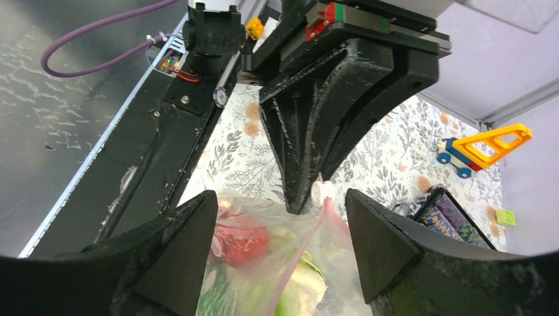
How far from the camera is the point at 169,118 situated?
1.576 ft

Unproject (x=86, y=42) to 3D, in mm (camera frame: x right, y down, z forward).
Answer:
(-333, -202, 480)

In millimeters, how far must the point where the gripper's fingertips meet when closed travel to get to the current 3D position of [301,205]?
44

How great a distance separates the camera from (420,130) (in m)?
0.69

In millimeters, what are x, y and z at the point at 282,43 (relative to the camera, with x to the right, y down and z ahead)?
(0, -60, 143)

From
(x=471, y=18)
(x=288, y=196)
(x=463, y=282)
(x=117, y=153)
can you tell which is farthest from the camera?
(x=471, y=18)

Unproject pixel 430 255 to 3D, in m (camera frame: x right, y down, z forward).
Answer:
(0.035, 0.022, 0.066)

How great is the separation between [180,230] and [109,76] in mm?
481

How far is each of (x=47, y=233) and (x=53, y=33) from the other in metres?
0.33

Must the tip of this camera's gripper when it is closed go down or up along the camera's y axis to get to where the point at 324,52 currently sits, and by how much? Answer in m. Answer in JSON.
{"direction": "up", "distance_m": 0.066}

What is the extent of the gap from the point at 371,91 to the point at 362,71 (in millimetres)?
25

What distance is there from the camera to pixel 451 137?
2.183ft

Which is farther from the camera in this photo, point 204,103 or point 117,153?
point 204,103

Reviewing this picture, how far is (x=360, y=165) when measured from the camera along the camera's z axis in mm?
589

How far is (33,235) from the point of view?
361 millimetres

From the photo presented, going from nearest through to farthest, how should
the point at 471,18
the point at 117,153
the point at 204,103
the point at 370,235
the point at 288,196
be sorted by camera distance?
1. the point at 370,235
2. the point at 288,196
3. the point at 117,153
4. the point at 204,103
5. the point at 471,18

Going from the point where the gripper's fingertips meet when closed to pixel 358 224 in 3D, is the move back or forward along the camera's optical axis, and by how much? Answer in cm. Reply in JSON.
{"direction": "back", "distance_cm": 2.2}

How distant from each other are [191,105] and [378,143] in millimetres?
396

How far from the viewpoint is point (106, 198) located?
404 mm

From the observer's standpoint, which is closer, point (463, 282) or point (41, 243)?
point (463, 282)

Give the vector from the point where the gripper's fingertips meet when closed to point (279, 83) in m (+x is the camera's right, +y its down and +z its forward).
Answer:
(-0.001, -0.063, 0.017)

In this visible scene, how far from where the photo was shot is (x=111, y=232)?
0.39 m

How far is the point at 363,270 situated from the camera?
119 mm

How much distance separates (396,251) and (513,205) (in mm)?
810

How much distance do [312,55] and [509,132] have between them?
23.63 inches

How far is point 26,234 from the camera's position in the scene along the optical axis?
359 mm

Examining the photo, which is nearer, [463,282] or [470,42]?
[463,282]
